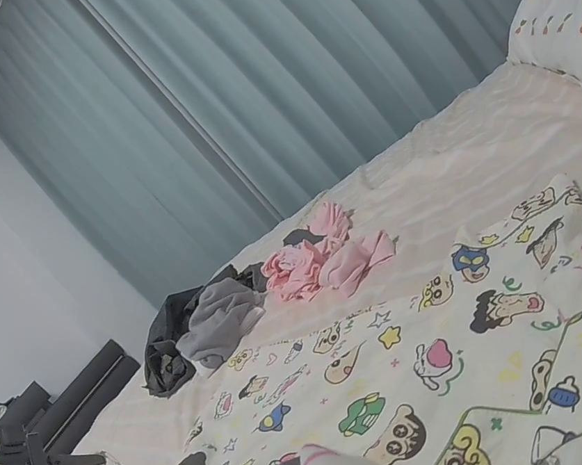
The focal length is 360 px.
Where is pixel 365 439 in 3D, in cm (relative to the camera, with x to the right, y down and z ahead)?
(6.0, 16.5, 25.6)

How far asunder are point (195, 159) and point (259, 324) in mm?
1486

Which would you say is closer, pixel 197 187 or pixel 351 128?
pixel 351 128

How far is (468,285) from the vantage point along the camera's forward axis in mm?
310

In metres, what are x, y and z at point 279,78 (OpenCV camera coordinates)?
(-0.056, -0.707, 1.609)

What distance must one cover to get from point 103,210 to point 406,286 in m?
2.584

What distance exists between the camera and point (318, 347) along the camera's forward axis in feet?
1.417

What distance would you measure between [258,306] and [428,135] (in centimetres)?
65.4

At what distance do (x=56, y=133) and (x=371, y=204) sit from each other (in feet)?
7.998

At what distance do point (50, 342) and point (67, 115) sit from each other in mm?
1660

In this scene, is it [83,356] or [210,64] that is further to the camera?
[83,356]

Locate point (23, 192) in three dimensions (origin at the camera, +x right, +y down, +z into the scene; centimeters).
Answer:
(-220.6, -37.7, 258.3)

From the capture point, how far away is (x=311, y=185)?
5.973ft

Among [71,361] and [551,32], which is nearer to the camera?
[551,32]

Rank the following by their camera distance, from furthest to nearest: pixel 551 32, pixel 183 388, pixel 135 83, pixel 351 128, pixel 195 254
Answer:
pixel 195 254 > pixel 135 83 > pixel 351 128 > pixel 183 388 > pixel 551 32

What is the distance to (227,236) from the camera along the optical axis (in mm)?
2191

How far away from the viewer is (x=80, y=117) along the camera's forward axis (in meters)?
2.128

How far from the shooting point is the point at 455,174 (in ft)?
1.901

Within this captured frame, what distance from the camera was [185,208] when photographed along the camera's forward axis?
2199 mm

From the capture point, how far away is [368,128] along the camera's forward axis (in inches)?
62.34

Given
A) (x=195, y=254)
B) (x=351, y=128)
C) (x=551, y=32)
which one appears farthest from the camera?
(x=195, y=254)

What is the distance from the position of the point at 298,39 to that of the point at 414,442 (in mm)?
1610

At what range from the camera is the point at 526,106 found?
0.549 meters
